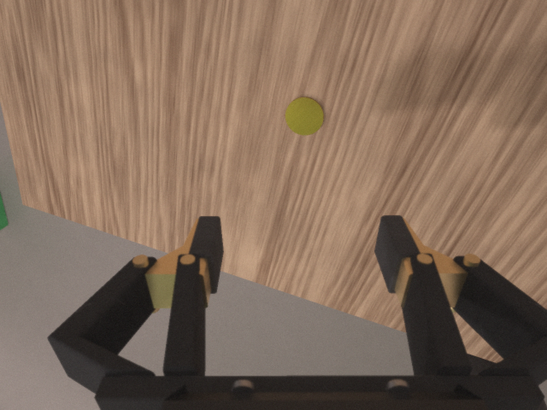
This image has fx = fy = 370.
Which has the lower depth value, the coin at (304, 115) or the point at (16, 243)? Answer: The coin at (304, 115)
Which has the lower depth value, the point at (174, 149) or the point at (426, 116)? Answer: The point at (426, 116)
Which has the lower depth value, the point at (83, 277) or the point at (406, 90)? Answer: The point at (406, 90)
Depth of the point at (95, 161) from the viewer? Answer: 28.4 centimeters
